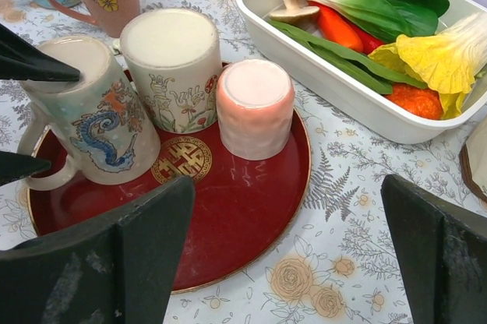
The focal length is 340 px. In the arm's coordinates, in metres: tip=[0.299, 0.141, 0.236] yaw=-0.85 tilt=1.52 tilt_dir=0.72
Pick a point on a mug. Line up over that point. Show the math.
Mug: pixel (92, 111)
Spot straight below the gripper: (268, 296)
Offset right in the image ≈ -0.161 m
Offset up in the image ≈ 0.119 m
Image right, in the arm's axes = (cos(yaw), sin(yaw)) = (cos(-0.85), sin(-0.85)) = (0.660, -0.751)
Image up, in the arm's axes = (-sin(yaw), cos(yaw)) = (0.751, 0.660)
Move = offset right × image right + offset up × image up = -0.161 × (0.660, -0.751) + 0.119 × (0.751, 0.660) = (-0.017, 0.199) m
New position = tip + move = (0.299, 0.141) + (-0.017, 0.199) = (0.282, 0.340) m
Length of the move = √((-0.017)² + 0.199²) = 0.200 m
Lined up to begin with (within 0.02 m)? 0.200 ≥ 0.02, so no
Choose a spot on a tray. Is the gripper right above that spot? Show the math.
Tray: pixel (250, 191)
Spot straight below the gripper: (268, 296)
Offset right in the image ≈ -0.025 m
Offset up in the image ≈ 0.108 m
Image right, in the arm's axes = (cos(yaw), sin(yaw)) = (cos(-0.85), sin(-0.85)) = (0.660, -0.751)
Image up, in the arm's axes = (-sin(yaw), cos(yaw)) = (0.751, 0.660)
Move = offset right × image right + offset up × image up = -0.025 × (0.660, -0.751) + 0.108 × (0.751, 0.660) = (0.065, 0.090) m
New position = tip + move = (0.299, 0.141) + (0.065, 0.090) = (0.364, 0.231) m
Length of the move = √(0.065² + 0.090²) = 0.111 m
Lined up (within 0.02 m)? 0.111 ≥ 0.02, so no
